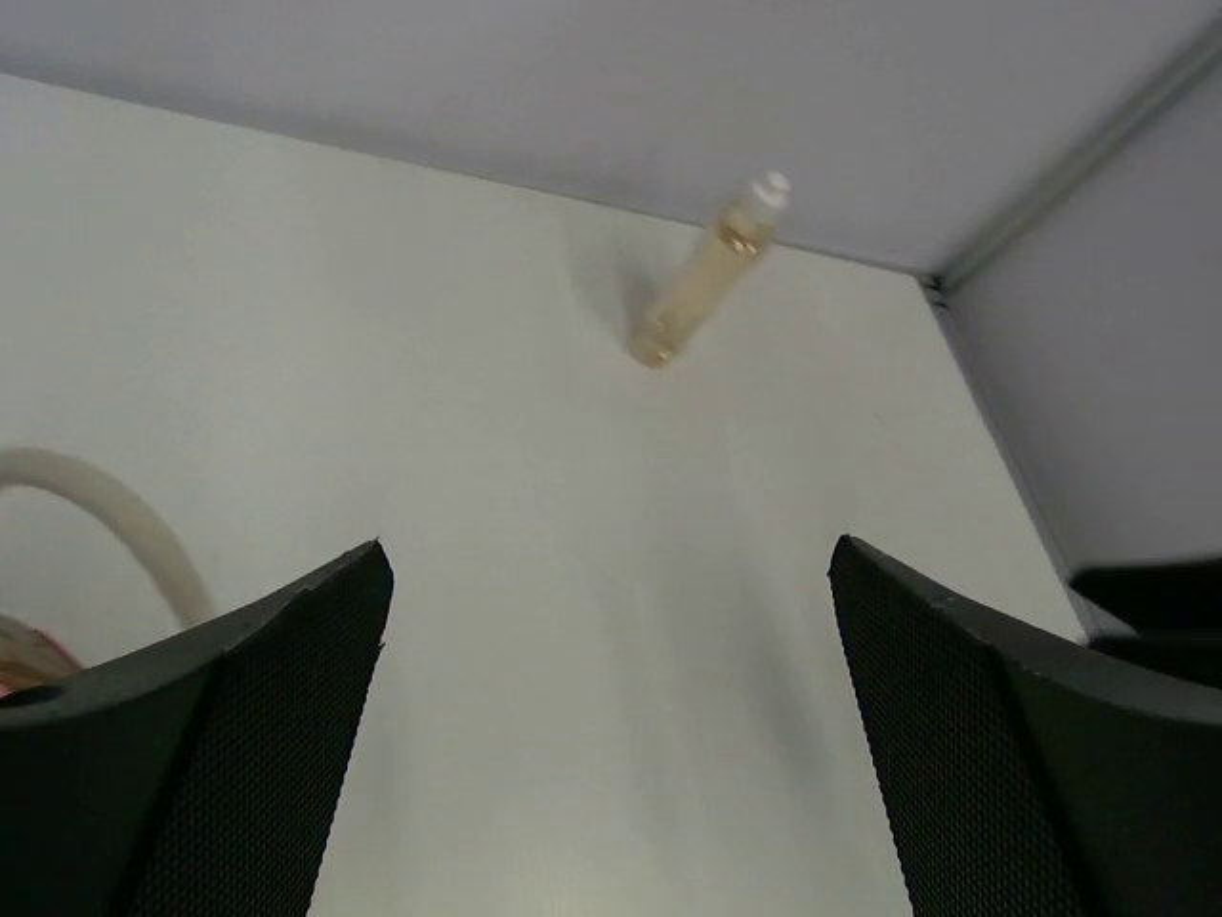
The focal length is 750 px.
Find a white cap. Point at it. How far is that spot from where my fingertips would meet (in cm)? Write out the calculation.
Where the fingertips would meet: pixel (608, 553), depth ≈ 14.9 cm
White cap: pixel (766, 199), depth ≈ 55.5 cm
Ahead = object depth - fingertip depth = 55.5 - 14.9 = 40.6 cm
Right of the fingertips ≈ 11.3 cm
Down from the fingertips ≈ -21.5 cm
Straight-line distance = √(ahead² + right² + down²) = √(40.6² + 11.3² + (-21.5)²) = 47.3 cm
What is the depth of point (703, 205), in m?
0.817
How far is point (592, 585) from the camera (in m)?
0.534
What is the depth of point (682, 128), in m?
0.720
